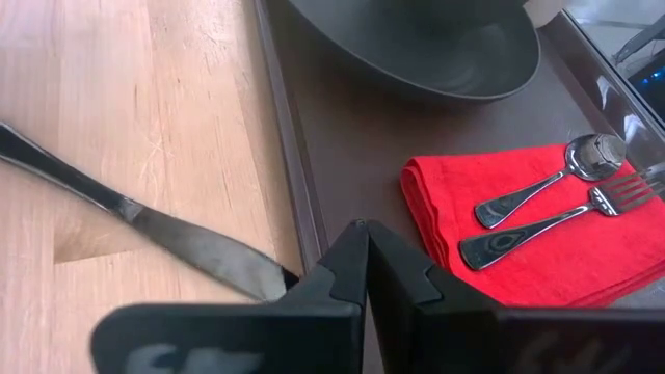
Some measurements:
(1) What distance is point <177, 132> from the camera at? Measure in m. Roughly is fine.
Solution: Close to 0.19 meters.
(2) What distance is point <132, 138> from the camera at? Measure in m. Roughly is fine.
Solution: Close to 0.18 meters.
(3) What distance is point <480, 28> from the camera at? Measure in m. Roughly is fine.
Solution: Close to 0.31 meters.
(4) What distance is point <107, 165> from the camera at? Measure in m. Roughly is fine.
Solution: Close to 0.17 meters.
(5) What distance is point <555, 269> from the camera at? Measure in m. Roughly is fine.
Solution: Close to 0.21 meters.
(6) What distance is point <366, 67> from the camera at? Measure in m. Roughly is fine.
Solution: Close to 0.21 meters.
